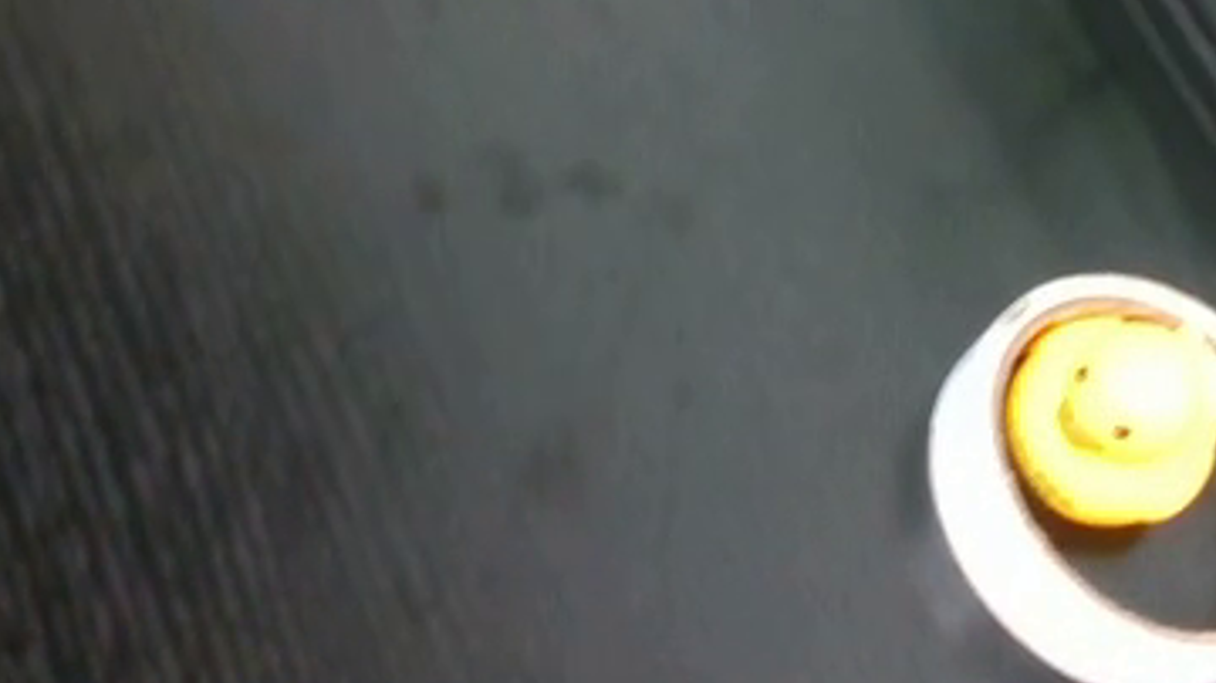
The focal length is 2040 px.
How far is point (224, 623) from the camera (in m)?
0.36
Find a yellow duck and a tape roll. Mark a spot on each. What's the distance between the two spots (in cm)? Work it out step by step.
Yellow duck: at (1116, 424), depth ~ 43.6 cm
Tape roll: at (1085, 637), depth ~ 42.9 cm
Difference across the image ~ 4.4 cm
Depth difference = 43.6 - 42.9 = 0.7 cm
Straight-line distance = sqrt(difference across the image**2 + depth difference**2) = sqrt(4.4**2 + 0.7**2) = 4.5 cm
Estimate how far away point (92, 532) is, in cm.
36.4
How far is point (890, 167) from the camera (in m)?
0.49
